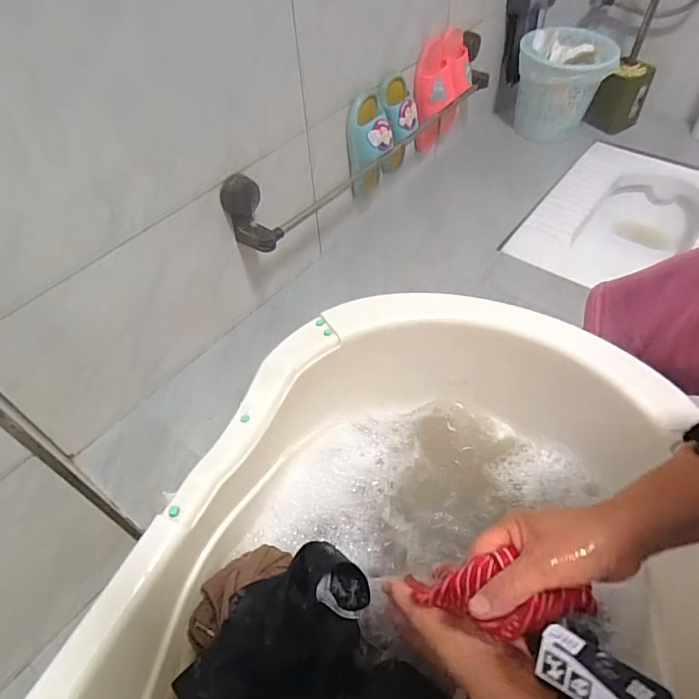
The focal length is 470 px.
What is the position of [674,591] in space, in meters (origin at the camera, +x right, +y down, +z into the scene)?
(0.323, 0.241, 0.471)

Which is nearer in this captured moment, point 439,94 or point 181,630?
point 181,630

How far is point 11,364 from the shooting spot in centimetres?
57.1

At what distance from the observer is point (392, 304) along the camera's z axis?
624 millimetres

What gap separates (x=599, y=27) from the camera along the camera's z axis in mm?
1256

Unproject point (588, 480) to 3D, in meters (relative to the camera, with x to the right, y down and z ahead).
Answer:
(0.295, 0.162, 0.586)

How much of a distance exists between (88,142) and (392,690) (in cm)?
64.7

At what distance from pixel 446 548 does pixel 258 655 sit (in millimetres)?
234

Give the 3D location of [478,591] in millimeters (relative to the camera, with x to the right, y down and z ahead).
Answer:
(93, 175, 343)

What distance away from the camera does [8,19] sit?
1.451ft

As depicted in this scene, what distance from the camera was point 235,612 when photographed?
1.439ft

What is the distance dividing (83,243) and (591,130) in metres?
1.289

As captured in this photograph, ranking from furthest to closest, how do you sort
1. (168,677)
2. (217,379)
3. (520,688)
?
(217,379) > (168,677) > (520,688)

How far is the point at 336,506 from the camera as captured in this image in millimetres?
581

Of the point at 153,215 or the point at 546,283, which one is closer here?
the point at 153,215

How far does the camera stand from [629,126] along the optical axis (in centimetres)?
130.0

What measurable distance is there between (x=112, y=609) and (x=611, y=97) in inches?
57.78

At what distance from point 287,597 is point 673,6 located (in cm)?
152.4

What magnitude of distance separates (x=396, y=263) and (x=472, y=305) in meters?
0.402

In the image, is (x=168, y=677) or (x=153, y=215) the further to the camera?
(x=153, y=215)

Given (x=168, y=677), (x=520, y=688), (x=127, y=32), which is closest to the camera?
(x=520, y=688)

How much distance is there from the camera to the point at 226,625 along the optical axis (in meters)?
0.432

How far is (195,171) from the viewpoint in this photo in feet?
2.211
